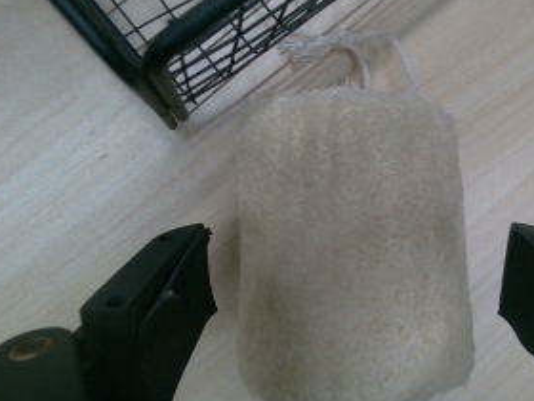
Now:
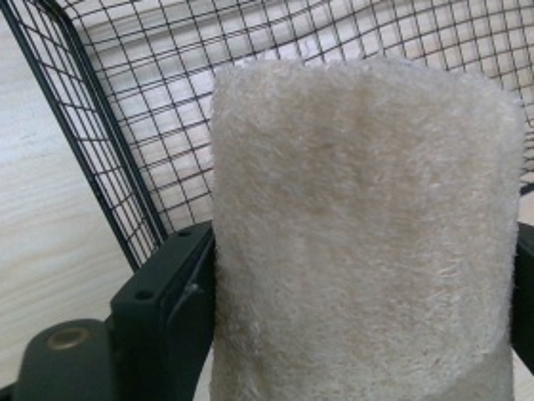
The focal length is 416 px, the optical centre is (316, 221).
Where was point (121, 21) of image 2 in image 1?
out of view
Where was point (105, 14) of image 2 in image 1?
out of view
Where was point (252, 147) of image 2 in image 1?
moved
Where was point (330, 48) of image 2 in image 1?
out of view
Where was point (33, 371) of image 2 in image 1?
on the gripper
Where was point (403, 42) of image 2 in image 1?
out of view
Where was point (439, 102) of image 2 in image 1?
moved
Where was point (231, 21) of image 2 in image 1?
out of view
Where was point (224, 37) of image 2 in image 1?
out of view
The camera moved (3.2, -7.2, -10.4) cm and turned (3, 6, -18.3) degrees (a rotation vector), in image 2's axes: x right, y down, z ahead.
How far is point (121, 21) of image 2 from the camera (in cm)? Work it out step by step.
Match in image 1: out of view, so can't triangulate
Estimated depth: about 20.7 cm
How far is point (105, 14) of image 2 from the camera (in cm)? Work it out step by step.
Match in image 1: out of view, so can't triangulate
Estimated depth: about 20.4 cm
